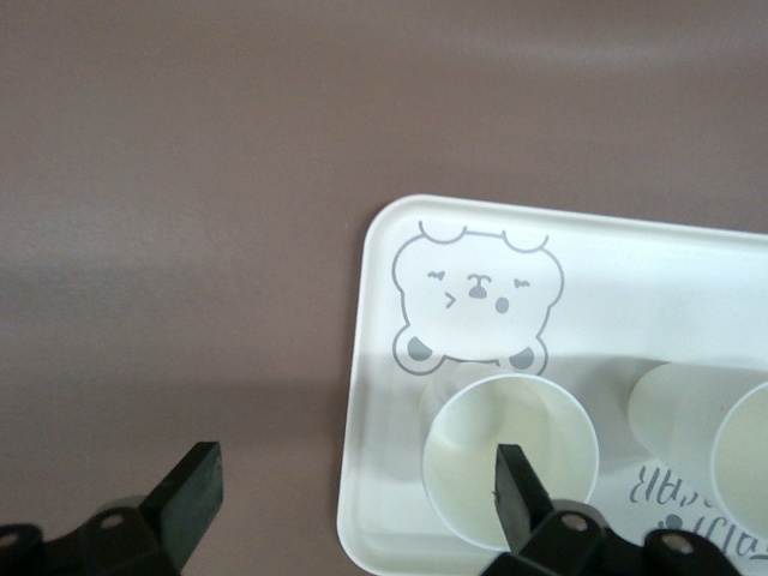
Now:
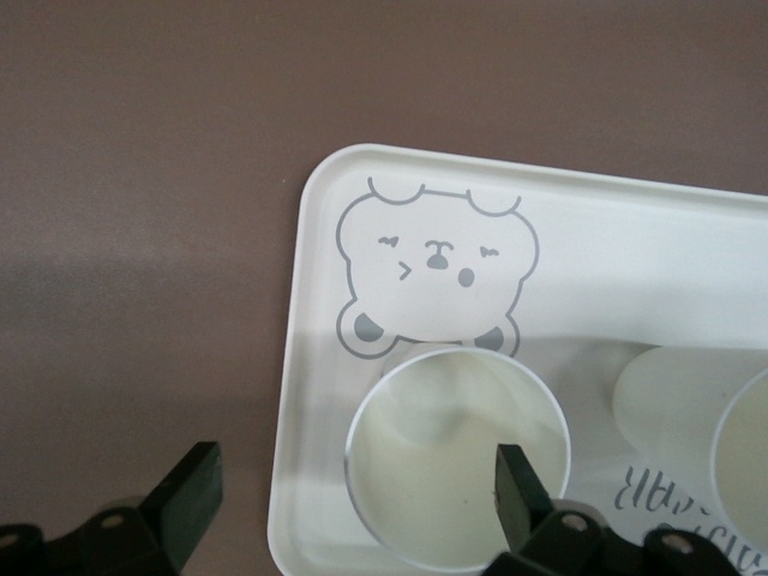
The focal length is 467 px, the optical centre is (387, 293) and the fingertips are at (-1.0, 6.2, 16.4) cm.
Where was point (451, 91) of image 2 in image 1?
[489, 147]
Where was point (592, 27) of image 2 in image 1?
[608, 89]
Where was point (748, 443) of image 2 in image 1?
[744, 446]
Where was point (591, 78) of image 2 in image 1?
[607, 134]
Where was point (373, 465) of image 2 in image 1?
[423, 464]
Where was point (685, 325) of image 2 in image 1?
[691, 344]
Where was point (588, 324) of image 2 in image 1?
[606, 344]
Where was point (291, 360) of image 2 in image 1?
[356, 378]
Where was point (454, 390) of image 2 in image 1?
[493, 402]
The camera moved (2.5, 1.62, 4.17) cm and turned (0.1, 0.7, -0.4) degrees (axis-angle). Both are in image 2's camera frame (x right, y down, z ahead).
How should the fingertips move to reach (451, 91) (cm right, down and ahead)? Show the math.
Same point in image 1: (489, 147)
Lens distortion: small
Without the rotation = (489, 147) rotated by (-0.1, -0.7, 0.4) degrees = (484, 149)
Parallax in y = 149 - 91 = 58 px
Pixels from centre = 149 - 293 = -144 px
Depth = (focal length · move down - pixels from centre · move ahead) / parallax = (467 · 1.62 - (-144) · 4.17) / 58 = (756.54 - (-600.48)) / 58 = 1357.02 / 58 = 23.4 cm
Right of the camera = (x - centre x) · depth / focal length = (451 - 387) · 23.4 / 467 = 3.2 cm
Down from the camera = (y - centre y) · depth / focal length = (91 - 293) · 23.4 / 467 = -10.1 cm
From the fingertips = (right, down, depth) - fingertips = (3.2, -10.1, 23.4) - (-1.0, 6.2, 16.4) = (4.2, -16.3, 7.0) cm
Between the fingers? no
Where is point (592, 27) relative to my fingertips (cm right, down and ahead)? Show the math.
Same point in image 1: (608, 89)
Lens distortion: small
Without the rotation = (608, 89) rotated by (-0.1, -0.7, 0.4) degrees = (602, 93)
Parallax in y = 93 - 27 = 66 px
Pixels from centre = 93 - 293 = -200 px
Depth = (focal length · move down - pixels from centre · move ahead) / parallax = (467 · 1.62 - (-200) · 4.17) / 66 = (756.54 - (-834)) / 66 = 1590.54 / 66 = 24.1 cm
Right of the camera ≈ 10.7 cm
Down from the camera ≈ -13.9 cm
From the fingertips = (right, down, depth) - fingertips = (10.7, -13.9, 24.1) - (-1.0, 6.2, 16.4) = (11.7, -20.1, 7.7) cm
Between the fingers? no
